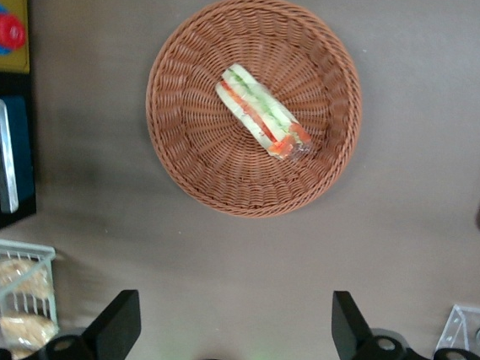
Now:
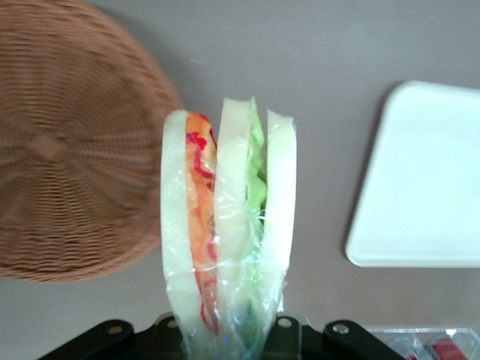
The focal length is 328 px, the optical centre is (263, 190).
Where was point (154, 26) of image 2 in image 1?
[338, 26]
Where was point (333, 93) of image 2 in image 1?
[478, 73]
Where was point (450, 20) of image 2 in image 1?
out of view
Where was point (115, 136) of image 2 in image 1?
[300, 107]
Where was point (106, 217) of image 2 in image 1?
[283, 172]
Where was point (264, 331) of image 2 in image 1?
moved
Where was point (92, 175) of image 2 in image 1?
hidden
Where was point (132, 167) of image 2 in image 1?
[309, 132]
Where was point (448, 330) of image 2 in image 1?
out of view
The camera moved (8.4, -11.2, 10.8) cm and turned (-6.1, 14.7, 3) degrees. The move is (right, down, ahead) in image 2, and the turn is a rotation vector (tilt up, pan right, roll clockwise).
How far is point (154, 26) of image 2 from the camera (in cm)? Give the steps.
Match in image 1: (338, 26)
Lens distortion: small
With the camera's turn undone = (338, 26) rotated by (6.1, -14.7, -3) degrees = (245, -18)
Disparity in x = 245 − 154 = 91 px
Pixels from centre = 245 − 263 = -18 px
Depth = (focal length × move right − pixels from centre × move ahead) ÷ disparity = (328 × 8.4 − (-18) × 10.8) ÷ 91 = (2755.2 − (-194.4)) ÷ 91 = 2949.6 ÷ 91 = 32.4 cm
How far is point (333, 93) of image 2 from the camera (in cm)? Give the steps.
Match in image 1: (478, 73)
Lens distortion: small
With the camera's turn undone = (478, 73) rotated by (6.1, -14.7, -3) degrees = (373, 40)
Disparity in y = 40 − 93 = -53 px
Pixels from centre = 40 − 190 = -150 px
Depth = (focal length × move down − pixels from centre × move ahead) ÷ disparity = (328 × (-11.2) − (-150) × 10.8) ÷ (-53) = (-3673.6 − (-1620)) ÷ (-53) = -2053.6 ÷ (-53) = 38.7 cm
